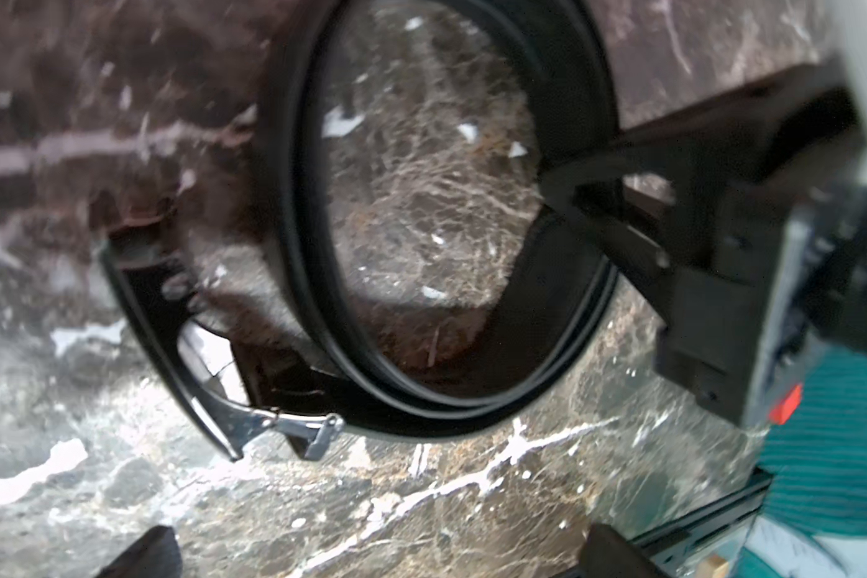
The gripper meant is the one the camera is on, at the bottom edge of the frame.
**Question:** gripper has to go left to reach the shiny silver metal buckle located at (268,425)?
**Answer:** Yes.

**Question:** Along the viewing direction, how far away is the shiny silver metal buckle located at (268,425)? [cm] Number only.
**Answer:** 11.2

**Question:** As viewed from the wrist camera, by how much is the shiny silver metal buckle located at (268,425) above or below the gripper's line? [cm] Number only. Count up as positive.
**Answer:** +1.2

